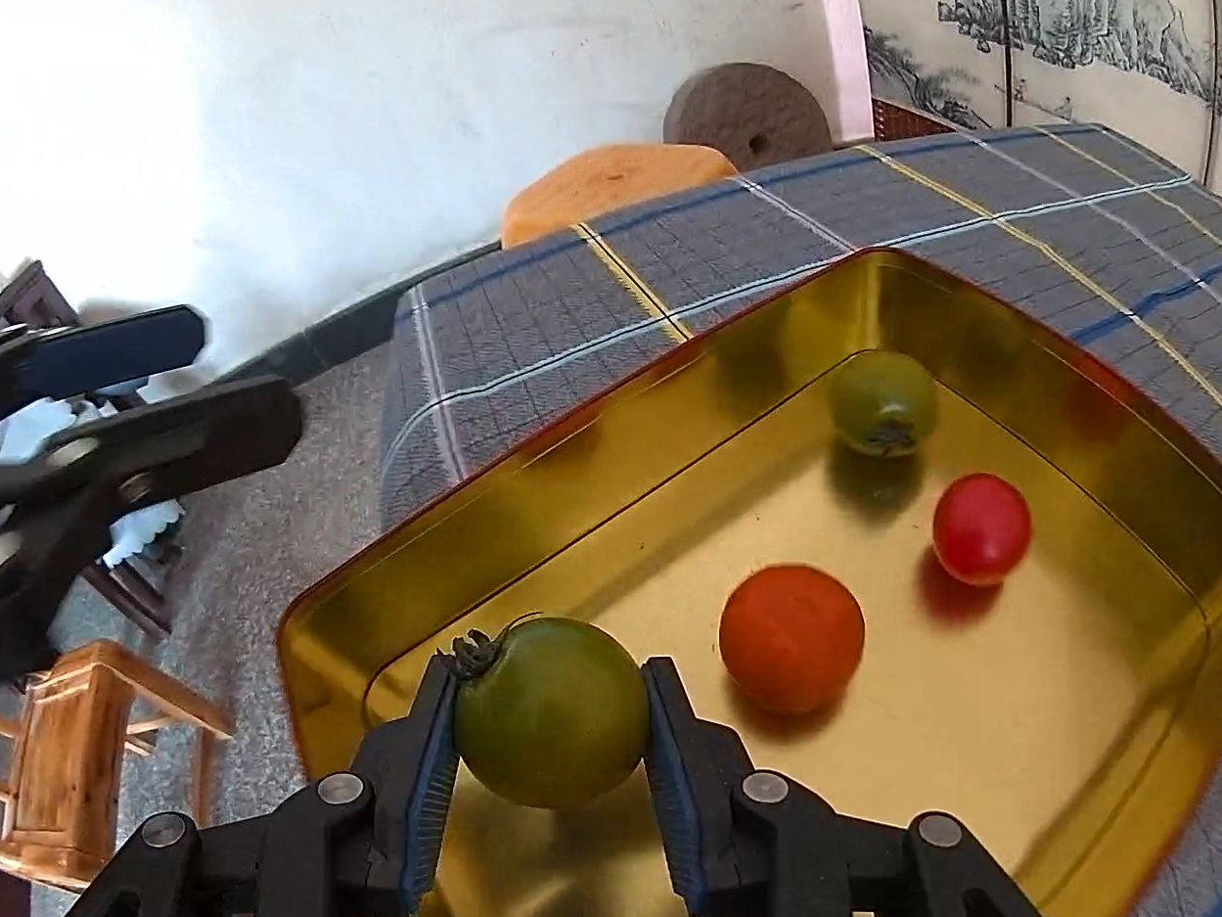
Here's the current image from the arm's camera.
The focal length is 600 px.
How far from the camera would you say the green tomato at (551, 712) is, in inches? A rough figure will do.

4 in.

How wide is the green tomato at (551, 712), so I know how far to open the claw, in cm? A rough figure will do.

3 cm.

